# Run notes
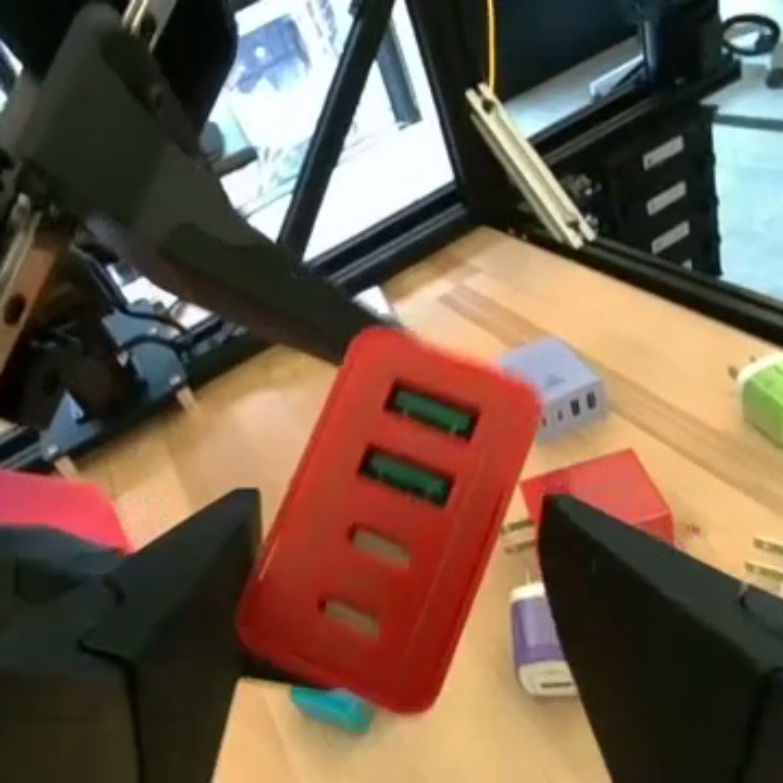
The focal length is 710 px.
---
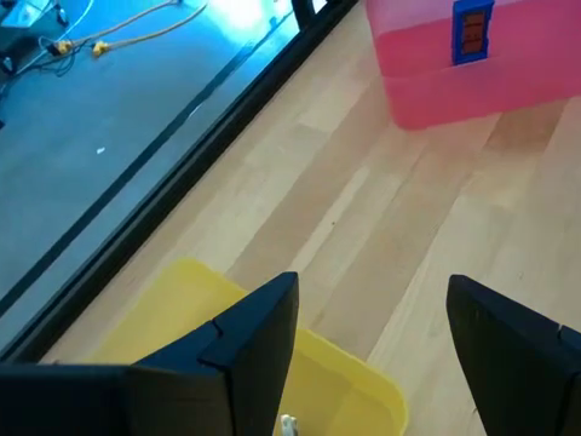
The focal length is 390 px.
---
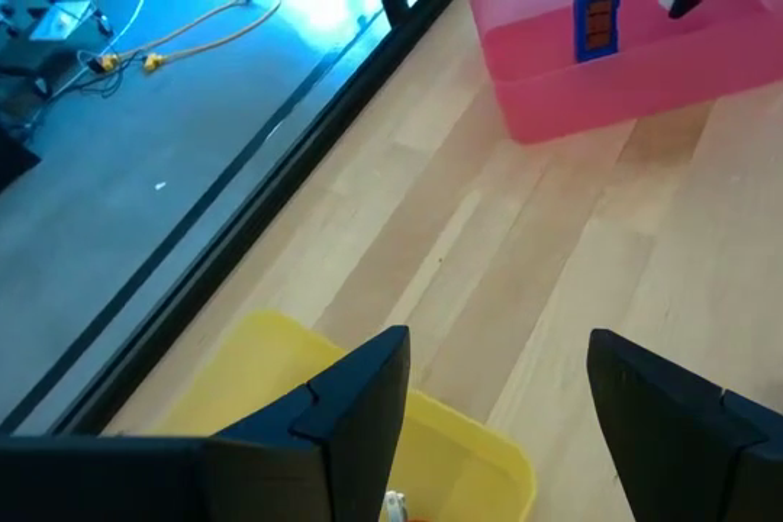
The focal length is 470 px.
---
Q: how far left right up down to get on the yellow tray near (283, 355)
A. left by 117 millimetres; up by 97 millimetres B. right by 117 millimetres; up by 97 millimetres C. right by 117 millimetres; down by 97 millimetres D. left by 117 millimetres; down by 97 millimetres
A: D
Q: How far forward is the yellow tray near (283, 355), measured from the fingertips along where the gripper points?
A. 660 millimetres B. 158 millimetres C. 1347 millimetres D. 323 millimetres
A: B
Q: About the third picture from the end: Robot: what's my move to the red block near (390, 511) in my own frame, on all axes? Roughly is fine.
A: Left by 3 millimetres; up by 11 millimetres; back by 17 millimetres
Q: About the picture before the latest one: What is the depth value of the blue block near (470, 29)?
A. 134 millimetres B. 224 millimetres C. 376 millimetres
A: C
